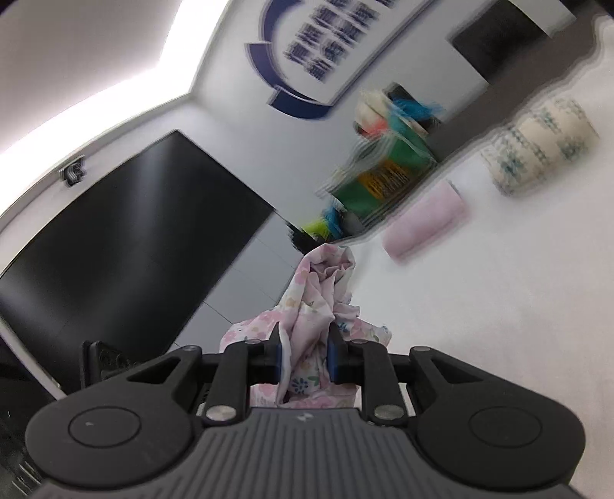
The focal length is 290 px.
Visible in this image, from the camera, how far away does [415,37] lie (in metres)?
1.70

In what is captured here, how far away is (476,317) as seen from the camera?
9.64 inches

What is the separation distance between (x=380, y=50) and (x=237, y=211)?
6.440 ft

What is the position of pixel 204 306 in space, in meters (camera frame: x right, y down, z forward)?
(-0.788, 0.351, 2.083)

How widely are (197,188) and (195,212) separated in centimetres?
27.1

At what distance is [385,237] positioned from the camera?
1.526 feet

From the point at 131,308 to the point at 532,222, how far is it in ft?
7.17

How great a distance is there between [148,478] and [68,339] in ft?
7.22

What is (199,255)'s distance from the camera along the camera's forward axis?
87.52 inches

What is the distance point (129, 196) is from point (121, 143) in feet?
2.32

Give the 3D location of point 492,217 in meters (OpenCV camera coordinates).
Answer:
(0.241, -0.055, 0.313)

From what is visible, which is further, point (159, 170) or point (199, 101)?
point (199, 101)

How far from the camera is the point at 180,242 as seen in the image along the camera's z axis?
217.8cm

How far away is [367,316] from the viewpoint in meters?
0.43

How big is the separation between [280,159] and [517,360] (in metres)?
3.16

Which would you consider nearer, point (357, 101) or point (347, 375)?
point (347, 375)

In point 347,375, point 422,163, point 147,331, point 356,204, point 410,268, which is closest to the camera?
point 347,375

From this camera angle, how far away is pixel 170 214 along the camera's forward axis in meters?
2.22

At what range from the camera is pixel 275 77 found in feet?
7.88

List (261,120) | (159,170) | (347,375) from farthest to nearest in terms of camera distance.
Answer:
1. (261,120)
2. (159,170)
3. (347,375)

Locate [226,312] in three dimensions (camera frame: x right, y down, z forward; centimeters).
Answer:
(-62.7, 40.5, 215.3)

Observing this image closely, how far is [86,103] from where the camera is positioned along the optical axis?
66.46 inches

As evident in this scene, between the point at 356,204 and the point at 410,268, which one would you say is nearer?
the point at 410,268
